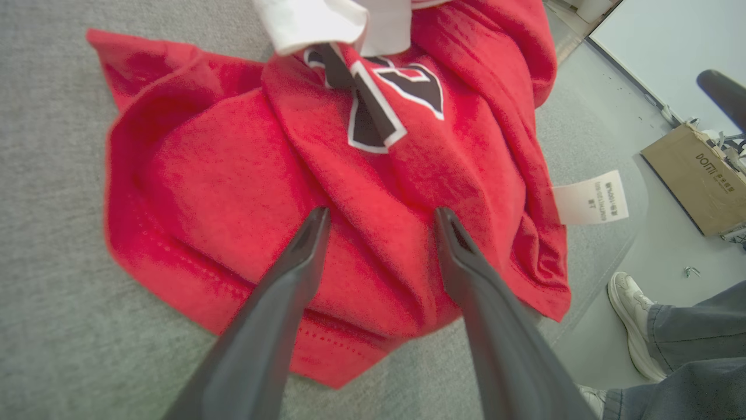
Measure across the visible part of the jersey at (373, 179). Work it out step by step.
True size ≈ 17.3 cm
Opposite edges: (105, 229), (540, 148)
Size in the image = √((540 − 105)² + (229 − 148)²) = 442 px
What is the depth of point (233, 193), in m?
0.091
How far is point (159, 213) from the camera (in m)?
0.086
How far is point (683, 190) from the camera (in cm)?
141.4
